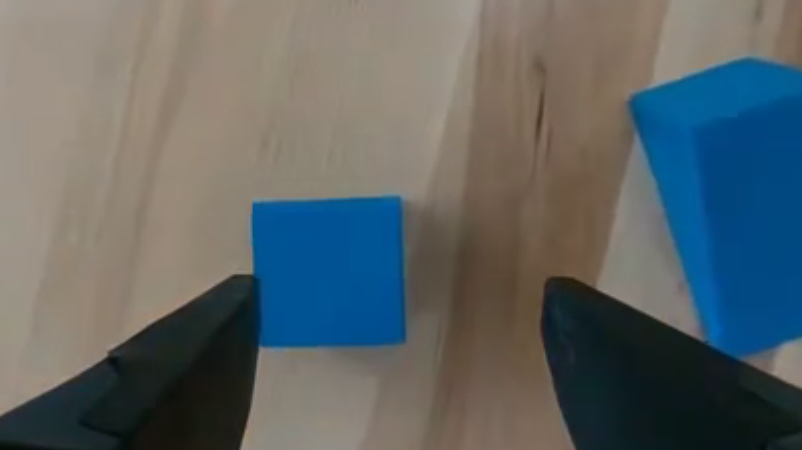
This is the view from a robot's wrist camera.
How much more forward travel do the fingers need to be level with the blue cube at (332,271)?
2.2 cm
If the end effector should aim straight at the blue bar at (740,200), what in-plane move is needed?
(A) left: 7.3 cm and up: 0.7 cm (B) right: 7.3 cm and up: 0.7 cm
(B)
What's the depth to the blue bar at (740,200)?
(A) 13.9 cm (B) 6.8 cm
(A)
How far do I need to slide sideways to line up with the blue cube at (332,271)?
Left: 1.5 cm
